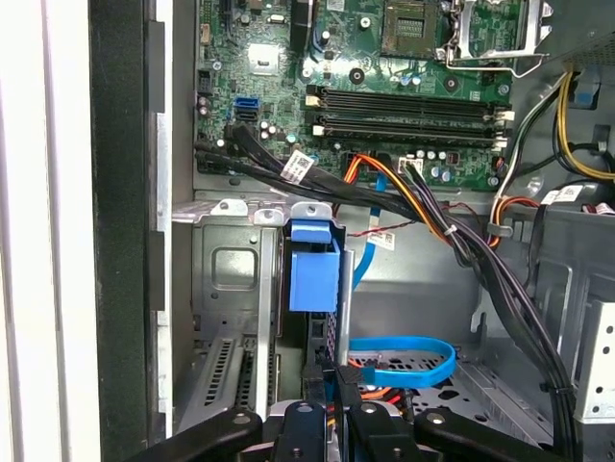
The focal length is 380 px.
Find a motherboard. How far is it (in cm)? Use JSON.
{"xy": [330, 79], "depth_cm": 29.0}
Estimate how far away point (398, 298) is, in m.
0.339
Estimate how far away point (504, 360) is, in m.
0.301
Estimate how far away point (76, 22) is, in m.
0.129
